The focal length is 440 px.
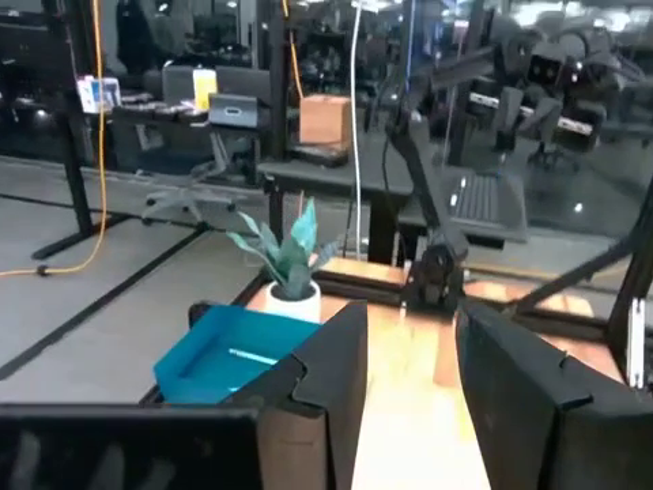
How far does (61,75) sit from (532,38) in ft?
7.727

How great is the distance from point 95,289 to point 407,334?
7.259 ft

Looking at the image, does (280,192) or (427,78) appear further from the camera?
(280,192)

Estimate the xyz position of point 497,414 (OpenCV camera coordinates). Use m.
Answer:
(0.031, 0.030, 0.075)

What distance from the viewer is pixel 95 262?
2.824m

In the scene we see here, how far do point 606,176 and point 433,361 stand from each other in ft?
10.532

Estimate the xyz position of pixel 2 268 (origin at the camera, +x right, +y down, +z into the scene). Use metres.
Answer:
(-1.853, 0.137, 2.709)

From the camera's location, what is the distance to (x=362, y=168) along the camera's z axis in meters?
1.311

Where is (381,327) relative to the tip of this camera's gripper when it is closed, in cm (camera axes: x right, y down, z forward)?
(8.8, 14.0, 74.3)

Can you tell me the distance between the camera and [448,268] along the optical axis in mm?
843

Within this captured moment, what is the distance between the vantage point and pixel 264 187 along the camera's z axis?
1353mm

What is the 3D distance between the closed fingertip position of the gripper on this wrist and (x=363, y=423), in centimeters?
57.8

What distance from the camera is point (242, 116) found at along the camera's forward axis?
2.080 m

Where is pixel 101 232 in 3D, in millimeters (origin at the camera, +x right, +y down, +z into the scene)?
(-1543, -89, 3200)

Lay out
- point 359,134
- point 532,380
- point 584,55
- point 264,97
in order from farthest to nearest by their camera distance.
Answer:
point 264,97
point 359,134
point 584,55
point 532,380

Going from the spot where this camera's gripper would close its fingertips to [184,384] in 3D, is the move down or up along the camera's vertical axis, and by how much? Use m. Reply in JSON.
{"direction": "down", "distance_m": 0.173}

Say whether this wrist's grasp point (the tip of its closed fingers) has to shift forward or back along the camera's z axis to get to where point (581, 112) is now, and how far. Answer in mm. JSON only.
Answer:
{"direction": "forward", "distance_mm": 448}

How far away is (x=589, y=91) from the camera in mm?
583

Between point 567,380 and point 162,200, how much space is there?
3610mm

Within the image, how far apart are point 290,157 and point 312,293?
675 millimetres

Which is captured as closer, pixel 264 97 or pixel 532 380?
pixel 532 380

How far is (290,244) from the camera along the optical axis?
27.97 inches

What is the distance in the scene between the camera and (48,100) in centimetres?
232.1

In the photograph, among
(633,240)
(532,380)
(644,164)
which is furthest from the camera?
(644,164)

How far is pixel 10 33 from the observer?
2.261 m

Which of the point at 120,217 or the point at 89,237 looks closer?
the point at 89,237

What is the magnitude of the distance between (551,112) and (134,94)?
2.316 meters
